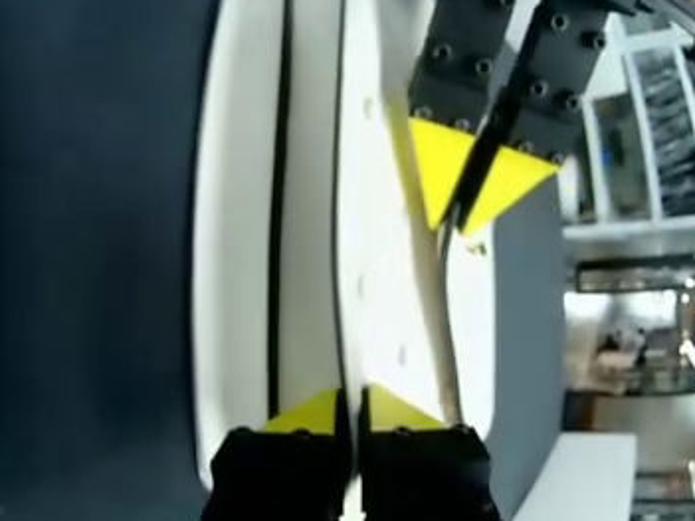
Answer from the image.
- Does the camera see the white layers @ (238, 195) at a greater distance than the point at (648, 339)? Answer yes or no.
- No.
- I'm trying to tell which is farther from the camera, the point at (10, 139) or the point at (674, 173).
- The point at (674, 173).
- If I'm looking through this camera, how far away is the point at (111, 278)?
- 10.4 cm.
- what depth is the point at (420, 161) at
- 13.3 cm.
